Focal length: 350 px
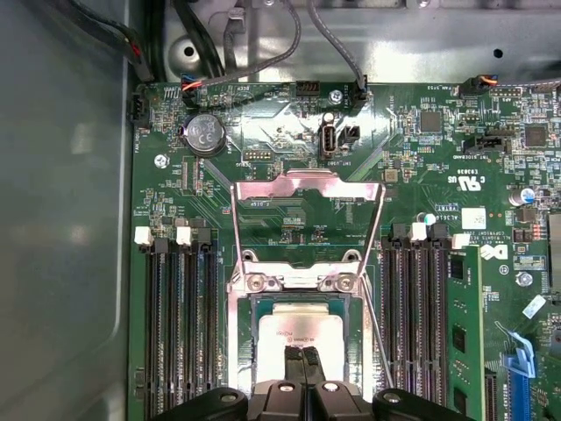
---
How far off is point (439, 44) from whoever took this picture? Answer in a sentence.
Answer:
The distance from the camera to point (439, 44) comes out to 0.206m.
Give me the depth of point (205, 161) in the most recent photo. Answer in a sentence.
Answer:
The estimated depth of point (205, 161) in the most recent photo from the camera is 0.188m.
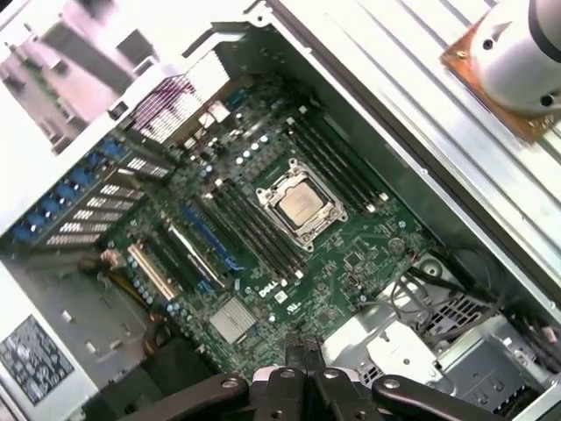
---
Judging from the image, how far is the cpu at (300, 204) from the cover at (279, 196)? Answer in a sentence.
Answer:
The straight-line distance between the cpu at (300, 204) and the cover at (279, 196) is 0.028m.
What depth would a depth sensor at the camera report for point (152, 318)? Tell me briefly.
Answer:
From the viewpoint of this photo, point (152, 318) is 0.417m away.
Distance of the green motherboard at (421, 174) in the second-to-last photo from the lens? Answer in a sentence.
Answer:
The green motherboard at (421, 174) in the second-to-last photo appears at a camera distance of 0.188m.
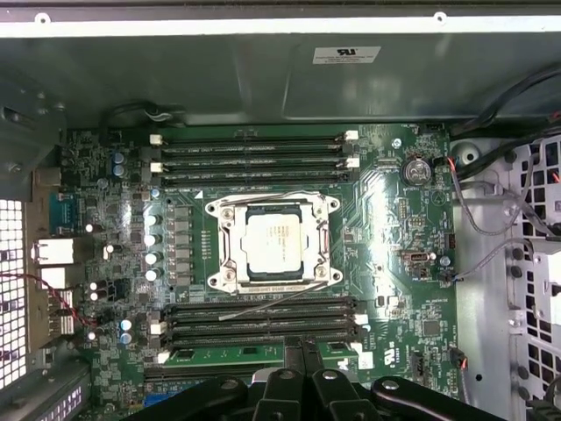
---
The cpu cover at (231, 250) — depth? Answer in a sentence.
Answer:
From the look of it, the cpu cover at (231, 250) is 0.260m from the camera.
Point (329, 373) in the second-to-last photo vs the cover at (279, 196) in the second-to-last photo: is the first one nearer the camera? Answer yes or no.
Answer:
Yes.
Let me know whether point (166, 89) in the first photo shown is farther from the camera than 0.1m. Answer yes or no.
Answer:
Yes.
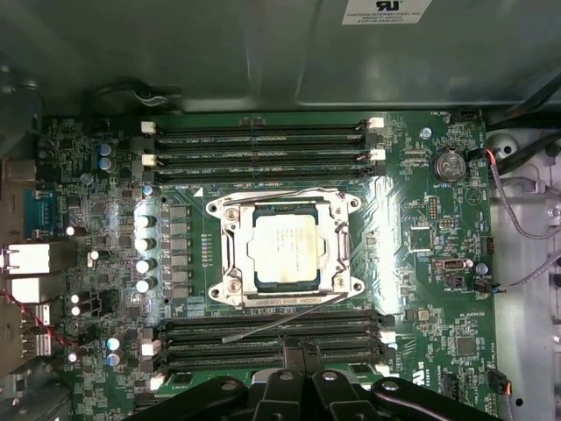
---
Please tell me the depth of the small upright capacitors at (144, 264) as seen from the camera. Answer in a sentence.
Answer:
The depth at the small upright capacitors at (144, 264) is 0.218m.
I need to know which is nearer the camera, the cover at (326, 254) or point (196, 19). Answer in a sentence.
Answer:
Between the cover at (326, 254) and point (196, 19), the one more in the foreground is point (196, 19).
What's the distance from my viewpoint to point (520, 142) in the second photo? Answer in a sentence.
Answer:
The distance from the camera to point (520, 142) in the second photo comes out to 0.426m.
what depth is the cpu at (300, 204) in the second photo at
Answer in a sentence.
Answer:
Along the camera's viewing axis, the cpu at (300, 204) in the second photo is 0.422m out.
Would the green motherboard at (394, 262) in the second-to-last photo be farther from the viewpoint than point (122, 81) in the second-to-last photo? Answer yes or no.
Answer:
Yes.
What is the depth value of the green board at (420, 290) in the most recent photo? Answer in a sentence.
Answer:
Seen from the camera, the green board at (420, 290) in the most recent photo lies at a depth of 0.235m.
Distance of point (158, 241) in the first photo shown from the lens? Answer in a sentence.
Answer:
Looking through the camera, point (158, 241) in the first photo shown is about 0.168m away.
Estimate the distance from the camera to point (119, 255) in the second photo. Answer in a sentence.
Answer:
The z-distance from the camera to point (119, 255) in the second photo is 0.442m.
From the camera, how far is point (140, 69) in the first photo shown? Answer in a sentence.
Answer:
From the look of it, point (140, 69) in the first photo shown is 0.177m from the camera.
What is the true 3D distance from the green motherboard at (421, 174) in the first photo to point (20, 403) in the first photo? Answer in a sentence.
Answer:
The segment joining the green motherboard at (421, 174) in the first photo and point (20, 403) in the first photo has a length of 0.196m.
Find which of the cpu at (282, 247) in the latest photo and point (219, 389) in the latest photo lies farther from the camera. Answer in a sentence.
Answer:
Between the cpu at (282, 247) in the latest photo and point (219, 389) in the latest photo, the more distant from the lens is the cpu at (282, 247) in the latest photo.
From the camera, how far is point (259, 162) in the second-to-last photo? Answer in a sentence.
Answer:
From the lens, point (259, 162) in the second-to-last photo is about 0.266m away.
